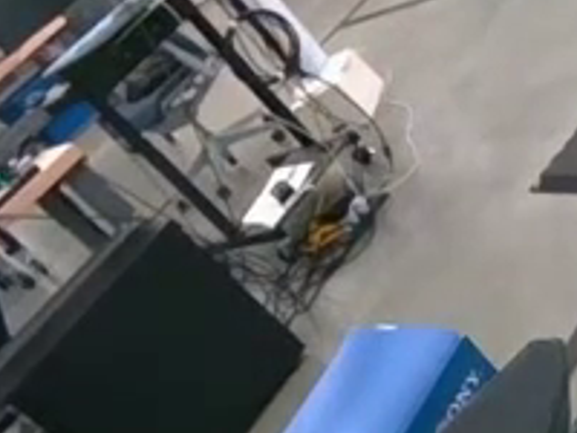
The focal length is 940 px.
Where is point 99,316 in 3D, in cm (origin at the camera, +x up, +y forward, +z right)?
(-24.3, 246.8, -43.6)

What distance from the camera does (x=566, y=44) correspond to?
9.641 feet

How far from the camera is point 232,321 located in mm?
2629

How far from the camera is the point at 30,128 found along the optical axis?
129.98 inches

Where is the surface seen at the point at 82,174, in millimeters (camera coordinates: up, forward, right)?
(128, 3098, -597)

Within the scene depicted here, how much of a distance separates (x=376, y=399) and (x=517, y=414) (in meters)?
0.26

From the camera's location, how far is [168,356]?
254.2 centimetres

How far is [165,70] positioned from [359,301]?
4.773 feet

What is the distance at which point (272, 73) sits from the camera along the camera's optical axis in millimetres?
3626

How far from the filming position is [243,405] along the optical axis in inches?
103.24

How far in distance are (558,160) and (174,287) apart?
1.05m

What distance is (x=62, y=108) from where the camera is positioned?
10.990 feet

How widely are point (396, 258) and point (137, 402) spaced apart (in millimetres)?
801

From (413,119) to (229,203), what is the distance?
80.9 cm

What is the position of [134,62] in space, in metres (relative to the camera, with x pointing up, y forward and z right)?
(0.510, 3.313, -0.480)

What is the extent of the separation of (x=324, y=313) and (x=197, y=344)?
436mm

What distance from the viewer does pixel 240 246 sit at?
322.2 centimetres

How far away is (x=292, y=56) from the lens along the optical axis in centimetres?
351.1
